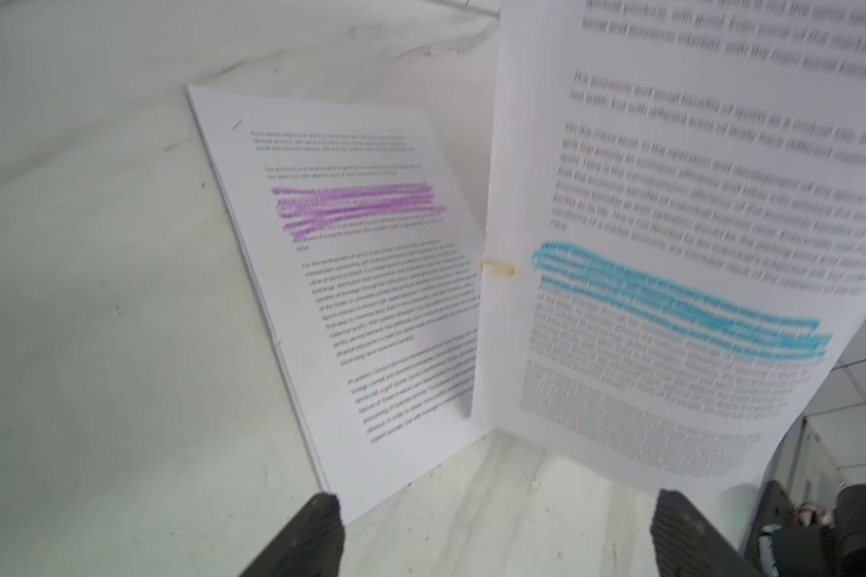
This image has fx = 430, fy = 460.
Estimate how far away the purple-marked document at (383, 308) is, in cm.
33.0
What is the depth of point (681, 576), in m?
0.080
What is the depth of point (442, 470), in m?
0.294
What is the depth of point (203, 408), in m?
0.231
